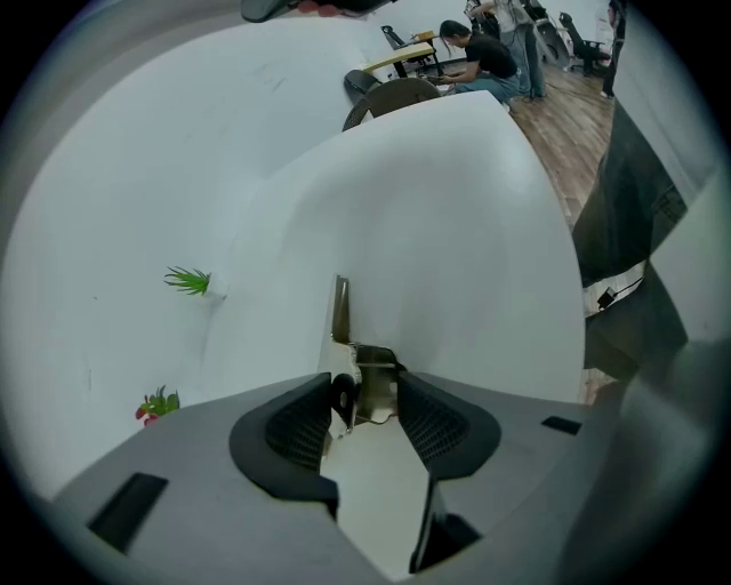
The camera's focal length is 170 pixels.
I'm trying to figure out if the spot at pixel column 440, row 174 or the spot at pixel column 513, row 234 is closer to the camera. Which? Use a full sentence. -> Of the spot at pixel column 440, row 174 and the spot at pixel column 513, row 234, nearest the camera position is the spot at pixel column 513, row 234.
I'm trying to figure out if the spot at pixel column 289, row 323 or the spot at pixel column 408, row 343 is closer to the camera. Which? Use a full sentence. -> Of the spot at pixel column 289, row 323 and the spot at pixel column 408, row 343, nearest the camera position is the spot at pixel column 408, row 343.
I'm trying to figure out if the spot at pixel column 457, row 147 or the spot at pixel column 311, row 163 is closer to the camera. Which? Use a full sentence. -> Of the spot at pixel column 457, row 147 and the spot at pixel column 311, row 163, nearest the camera position is the spot at pixel column 457, row 147.
